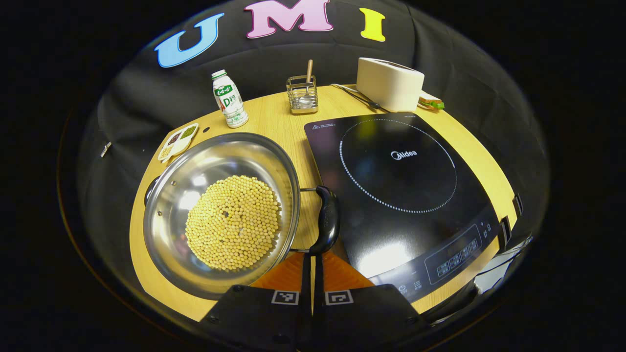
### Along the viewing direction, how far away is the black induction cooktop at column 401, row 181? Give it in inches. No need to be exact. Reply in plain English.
The black induction cooktop at column 401, row 181 has a depth from the camera of 7 in.

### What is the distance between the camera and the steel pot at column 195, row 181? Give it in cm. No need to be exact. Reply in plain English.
In this image, the depth of the steel pot at column 195, row 181 is roughly 23 cm.

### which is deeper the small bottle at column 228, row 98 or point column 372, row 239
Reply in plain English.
Of the pair the small bottle at column 228, row 98 and point column 372, row 239, the one farther out is the small bottle at column 228, row 98.

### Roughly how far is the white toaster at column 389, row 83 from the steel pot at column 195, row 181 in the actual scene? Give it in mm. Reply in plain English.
Going straight from the white toaster at column 389, row 83 to the steel pot at column 195, row 181 covers 499 mm.

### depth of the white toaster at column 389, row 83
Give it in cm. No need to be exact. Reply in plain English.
The z-distance from the camera to the white toaster at column 389, row 83 is 29 cm.

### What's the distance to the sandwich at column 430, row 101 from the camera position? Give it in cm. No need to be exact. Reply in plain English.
The sandwich at column 430, row 101 lies at roughly 35 cm from the camera.

